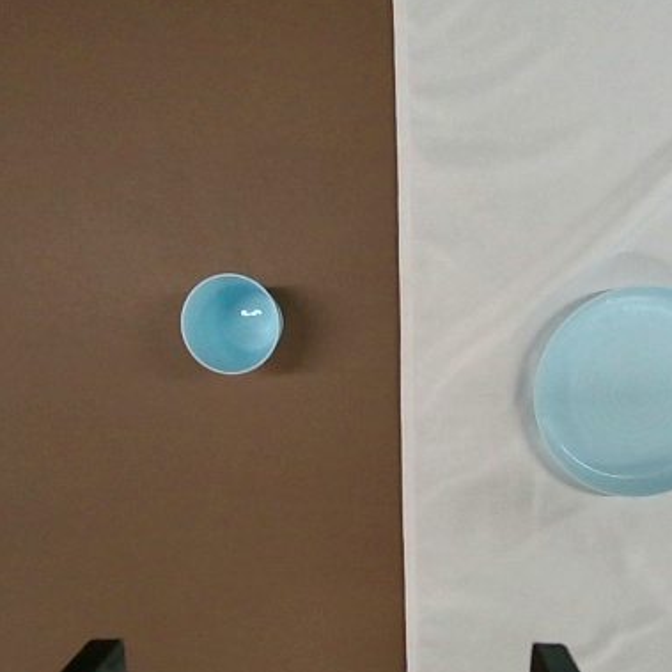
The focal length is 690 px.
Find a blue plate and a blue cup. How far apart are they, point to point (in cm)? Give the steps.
Blue plate: at (642, 371), depth ≈ 59.9 cm
Blue cup: at (229, 318), depth ≈ 58.3 cm
Gap in the image plane ≈ 36.0 cm
Depth gap = 59.9 - 58.3 = 1.6 cm
Total distance = √(gap in the image plane² + depth gap²) = √(36.0² + 1.6²) = 36.0 cm
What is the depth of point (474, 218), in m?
0.587
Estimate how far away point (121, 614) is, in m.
0.649
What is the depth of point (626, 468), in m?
0.613
